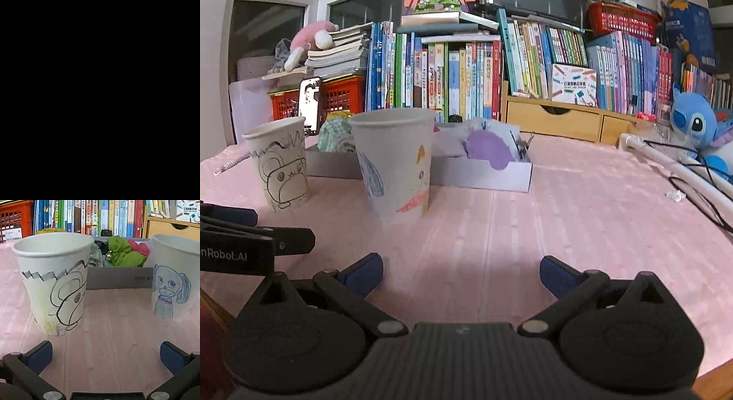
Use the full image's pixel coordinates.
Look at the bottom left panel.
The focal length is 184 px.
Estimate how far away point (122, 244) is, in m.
0.338
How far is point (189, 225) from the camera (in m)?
0.587
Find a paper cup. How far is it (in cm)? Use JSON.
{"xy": [53, 281], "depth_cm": 14.5}
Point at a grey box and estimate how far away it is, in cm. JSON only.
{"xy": [116, 276], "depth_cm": 26.3}
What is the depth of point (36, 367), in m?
0.111
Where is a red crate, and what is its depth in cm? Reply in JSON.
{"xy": [10, 220], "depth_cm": 48.8}
